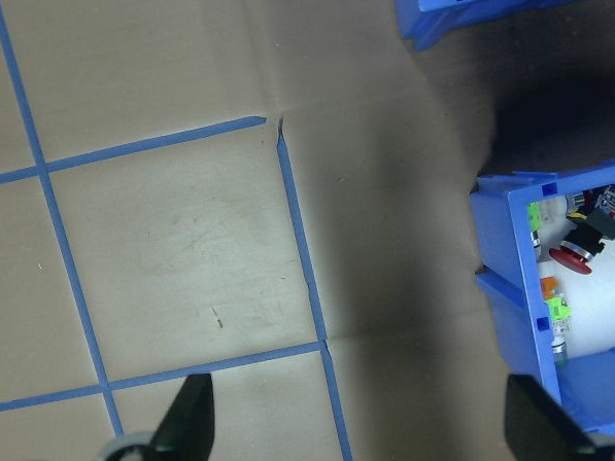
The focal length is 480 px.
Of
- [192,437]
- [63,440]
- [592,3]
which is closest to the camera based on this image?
[192,437]

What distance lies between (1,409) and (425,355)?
1.542 ft

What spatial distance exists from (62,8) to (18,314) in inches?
12.49

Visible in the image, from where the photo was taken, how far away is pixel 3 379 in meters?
0.52

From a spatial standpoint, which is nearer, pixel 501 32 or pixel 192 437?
pixel 192 437

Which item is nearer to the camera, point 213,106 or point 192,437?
point 192,437

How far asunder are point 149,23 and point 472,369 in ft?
1.56

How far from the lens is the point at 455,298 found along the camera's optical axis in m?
0.49

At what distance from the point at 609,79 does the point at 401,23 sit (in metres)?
0.21

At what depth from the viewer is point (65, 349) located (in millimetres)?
515

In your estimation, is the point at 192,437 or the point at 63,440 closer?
the point at 192,437

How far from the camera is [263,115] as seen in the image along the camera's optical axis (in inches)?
18.47

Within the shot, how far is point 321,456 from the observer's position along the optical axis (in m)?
0.52

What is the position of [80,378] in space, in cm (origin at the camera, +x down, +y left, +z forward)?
(16.1, 24.7, 52.0)

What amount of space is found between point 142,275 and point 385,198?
0.26 metres

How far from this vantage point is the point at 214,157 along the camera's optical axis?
1.566 ft

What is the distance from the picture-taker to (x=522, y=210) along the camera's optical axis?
1.104 feet

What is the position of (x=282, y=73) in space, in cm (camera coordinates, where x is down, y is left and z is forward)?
(-15.2, 2.4, 46.3)

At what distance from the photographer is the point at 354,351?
0.50 meters

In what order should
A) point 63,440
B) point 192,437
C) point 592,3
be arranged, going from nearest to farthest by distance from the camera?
point 192,437, point 592,3, point 63,440

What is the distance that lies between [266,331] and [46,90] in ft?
1.08

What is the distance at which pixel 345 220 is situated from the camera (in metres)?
0.48

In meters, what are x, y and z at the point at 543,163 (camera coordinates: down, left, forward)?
(-0.066, -0.231, 0.464)
